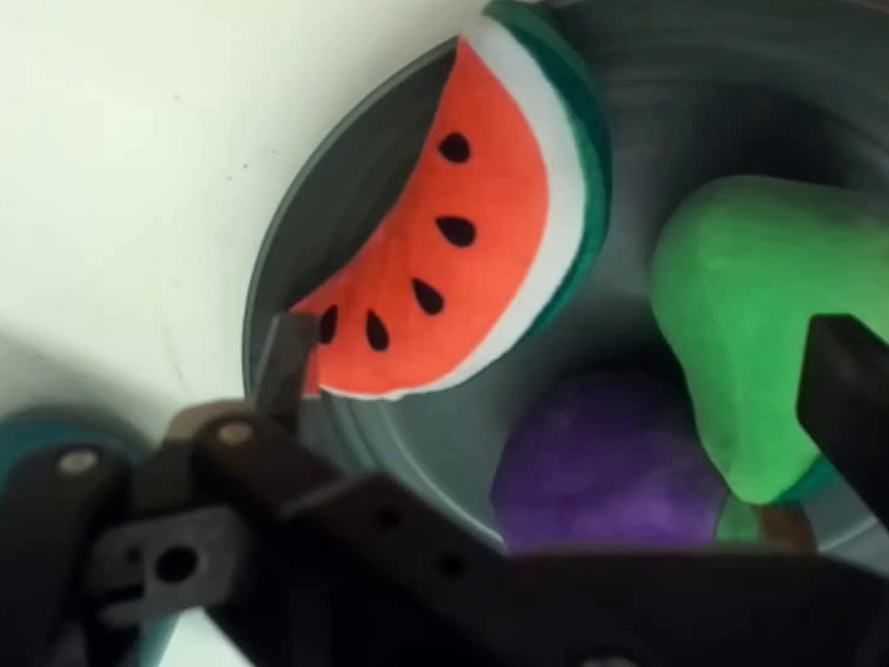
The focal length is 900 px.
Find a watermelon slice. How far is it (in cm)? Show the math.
Position in the image: (462, 273)
Endpoints: (405, 187), (572, 289)
Size in pixels = √((572 − 405)² + (289 − 187)²) = 196 px
Actual size ≈ 4.9 cm
Distance from the camera = focal length × actual size / size in pixels = 900 × 4.9 / 196 = 22.5 cm
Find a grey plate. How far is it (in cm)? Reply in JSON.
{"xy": [800, 83], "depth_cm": 22.8}
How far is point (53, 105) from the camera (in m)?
0.285
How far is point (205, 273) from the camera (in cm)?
30.2
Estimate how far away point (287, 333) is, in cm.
14.5
